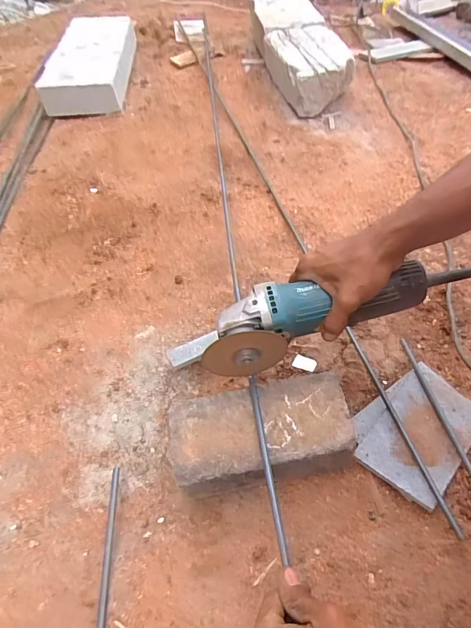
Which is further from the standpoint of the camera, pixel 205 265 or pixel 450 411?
pixel 205 265

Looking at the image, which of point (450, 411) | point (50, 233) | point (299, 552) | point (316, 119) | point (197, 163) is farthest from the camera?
point (316, 119)

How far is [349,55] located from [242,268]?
29.79 inches

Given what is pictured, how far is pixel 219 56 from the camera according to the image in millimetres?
1476

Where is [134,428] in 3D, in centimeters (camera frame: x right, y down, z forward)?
(-13.3, 16.8, 57.5)

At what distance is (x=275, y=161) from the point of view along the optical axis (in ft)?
3.199

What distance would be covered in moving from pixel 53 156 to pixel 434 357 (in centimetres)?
100.4

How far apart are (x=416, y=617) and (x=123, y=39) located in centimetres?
162.3

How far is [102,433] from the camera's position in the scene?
583mm

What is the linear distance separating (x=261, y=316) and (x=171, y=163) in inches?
26.95

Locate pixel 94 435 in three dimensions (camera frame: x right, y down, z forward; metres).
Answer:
(-0.188, 0.178, 0.582)

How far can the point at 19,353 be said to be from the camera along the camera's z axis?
0.703 m

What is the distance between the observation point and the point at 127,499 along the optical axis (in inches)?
20.06

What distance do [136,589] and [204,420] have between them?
191 mm

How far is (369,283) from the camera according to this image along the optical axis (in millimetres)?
402

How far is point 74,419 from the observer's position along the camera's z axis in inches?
23.74

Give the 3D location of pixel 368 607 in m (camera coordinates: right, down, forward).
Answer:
(0.140, 0.311, 0.365)

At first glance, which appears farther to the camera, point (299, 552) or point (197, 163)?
point (197, 163)

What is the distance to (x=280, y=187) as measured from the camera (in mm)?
899

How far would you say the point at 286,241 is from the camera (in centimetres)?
76.0

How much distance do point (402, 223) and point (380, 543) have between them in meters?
0.354

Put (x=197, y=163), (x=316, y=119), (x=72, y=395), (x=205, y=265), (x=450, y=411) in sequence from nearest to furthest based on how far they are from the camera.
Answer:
(x=450, y=411) → (x=72, y=395) → (x=205, y=265) → (x=197, y=163) → (x=316, y=119)
